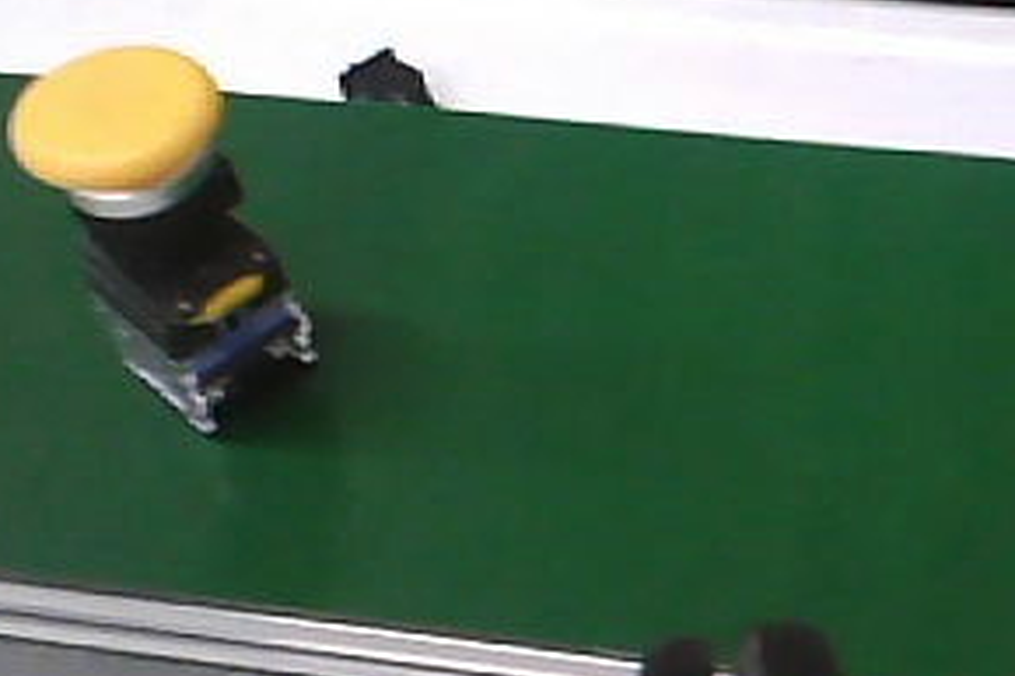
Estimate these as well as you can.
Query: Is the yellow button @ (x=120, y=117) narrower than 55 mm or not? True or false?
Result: true
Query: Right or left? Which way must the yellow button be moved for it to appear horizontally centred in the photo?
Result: right
